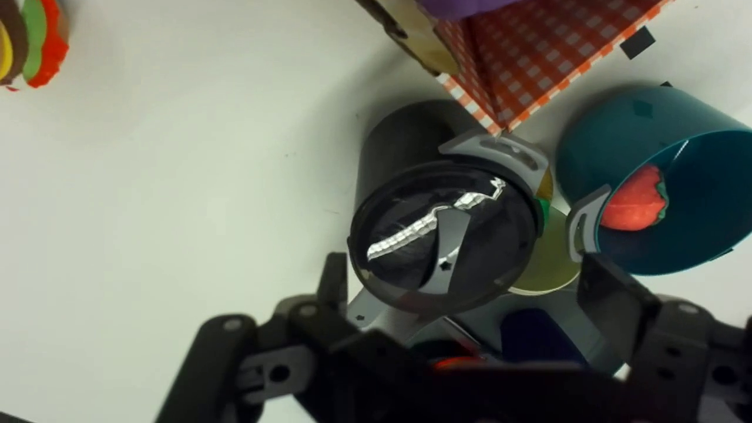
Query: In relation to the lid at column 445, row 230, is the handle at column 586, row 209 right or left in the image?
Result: right
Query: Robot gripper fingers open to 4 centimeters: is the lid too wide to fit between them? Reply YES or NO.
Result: YES
